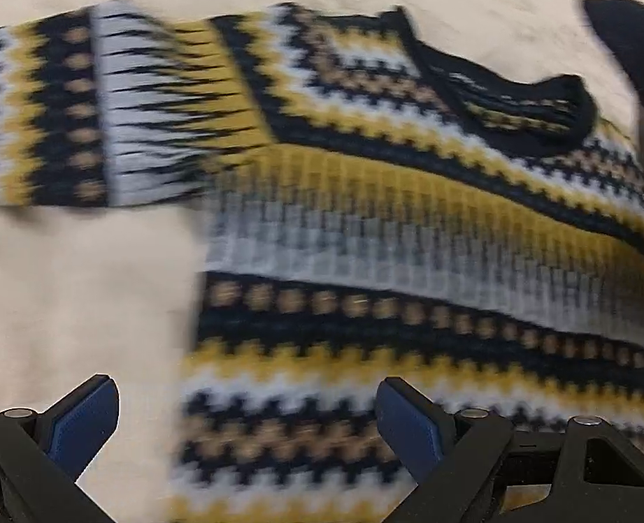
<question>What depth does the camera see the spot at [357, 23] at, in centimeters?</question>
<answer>34.6 cm</answer>
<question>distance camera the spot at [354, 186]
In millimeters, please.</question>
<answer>287 mm</answer>
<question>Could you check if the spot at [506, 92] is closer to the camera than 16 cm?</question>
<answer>No</answer>
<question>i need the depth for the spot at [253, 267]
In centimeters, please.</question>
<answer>24.5 cm</answer>
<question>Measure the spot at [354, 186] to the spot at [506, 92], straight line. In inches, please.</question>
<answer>7.0 in</answer>
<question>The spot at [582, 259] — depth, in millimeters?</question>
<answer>331 mm</answer>
